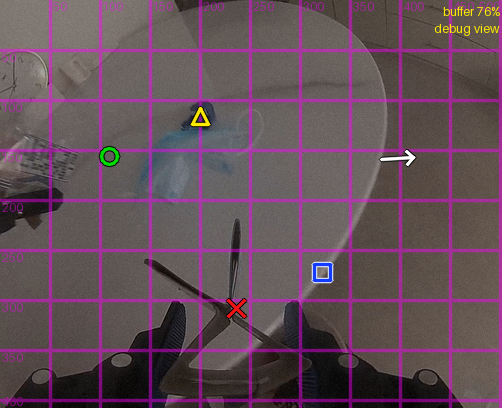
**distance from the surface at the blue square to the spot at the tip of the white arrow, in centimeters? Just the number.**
118.0

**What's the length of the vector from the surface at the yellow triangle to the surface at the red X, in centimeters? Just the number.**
26.7

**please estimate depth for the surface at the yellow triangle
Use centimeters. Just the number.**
37.3

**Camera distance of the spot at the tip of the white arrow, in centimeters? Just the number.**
112.9

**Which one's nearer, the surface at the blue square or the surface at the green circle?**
surface at the blue square

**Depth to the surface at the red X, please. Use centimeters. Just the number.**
23.2

